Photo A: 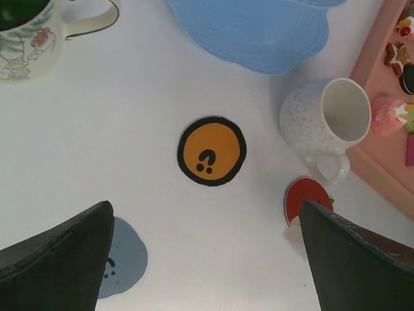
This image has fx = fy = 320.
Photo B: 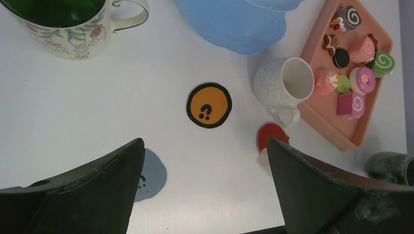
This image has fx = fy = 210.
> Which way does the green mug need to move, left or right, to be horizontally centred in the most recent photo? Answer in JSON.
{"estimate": "right"}
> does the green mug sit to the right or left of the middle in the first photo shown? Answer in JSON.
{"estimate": "left"}
